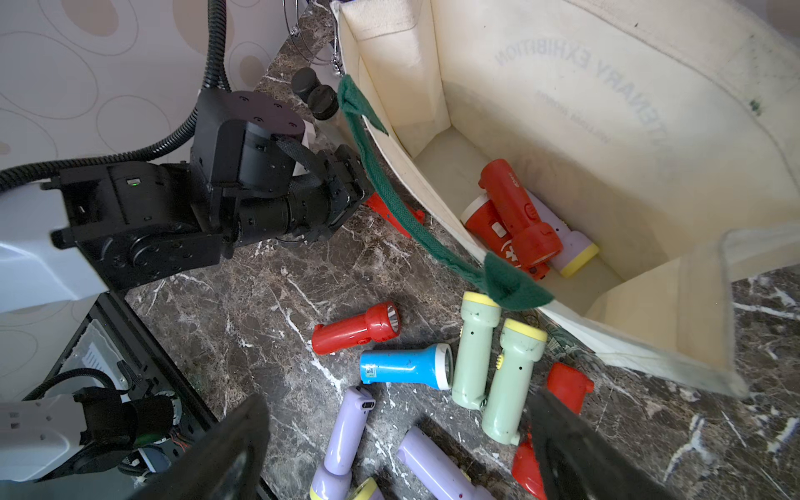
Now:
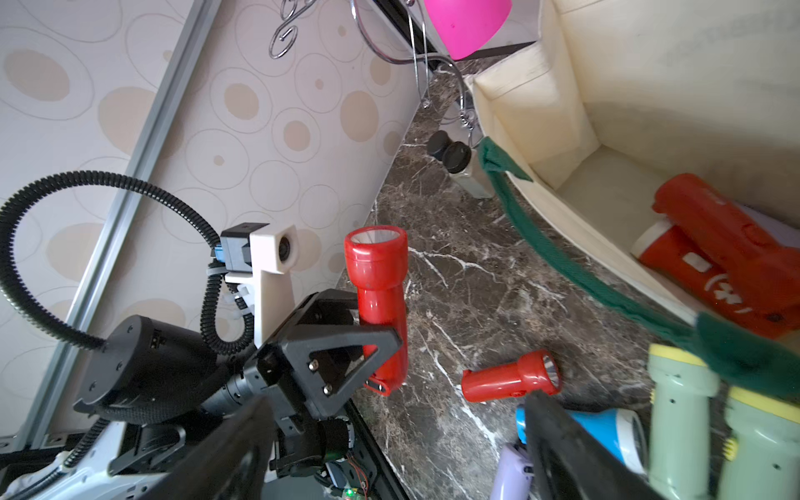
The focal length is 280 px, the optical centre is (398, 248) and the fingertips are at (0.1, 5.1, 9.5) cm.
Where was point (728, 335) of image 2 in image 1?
[500, 268]
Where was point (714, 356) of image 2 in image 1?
[493, 286]
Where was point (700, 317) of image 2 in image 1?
[487, 255]
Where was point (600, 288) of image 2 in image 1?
[434, 245]
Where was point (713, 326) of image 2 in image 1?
[493, 262]
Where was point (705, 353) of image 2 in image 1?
[488, 285]
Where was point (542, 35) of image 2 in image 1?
out of view
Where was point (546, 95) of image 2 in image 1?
[409, 54]
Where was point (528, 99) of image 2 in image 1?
[393, 53]
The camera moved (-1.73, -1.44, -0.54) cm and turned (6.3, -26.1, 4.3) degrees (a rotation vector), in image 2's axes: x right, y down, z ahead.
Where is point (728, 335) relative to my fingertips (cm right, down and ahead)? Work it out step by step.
Same point in image 1: (500, 268)
Lens distortion: small, but non-square pixels can throw off triangulation
Estimated depth ≈ 11.3 cm
Right of the camera ≈ 13.3 cm
Down from the camera ≈ 3.3 cm
Offset = (right, down, depth) - fingertips = (13.3, 3.3, 11.3) - (0.1, 5.1, 9.5) = (13.2, -1.8, 1.8) cm
If I closed now, would that point be between the fingertips? no
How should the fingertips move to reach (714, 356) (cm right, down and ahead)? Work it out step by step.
Same point in image 1: (493, 286)
Lens distortion: small, but non-square pixels can throw off triangulation
Estimated depth ≈ 11.4 cm
Right of the camera ≈ 12.9 cm
Down from the camera ≈ 4.1 cm
Offset = (right, down, depth) - fingertips = (12.9, 4.1, 11.4) - (0.1, 5.1, 9.5) = (12.8, -1.0, 1.9) cm
If I closed now, would that point be between the fingertips? no
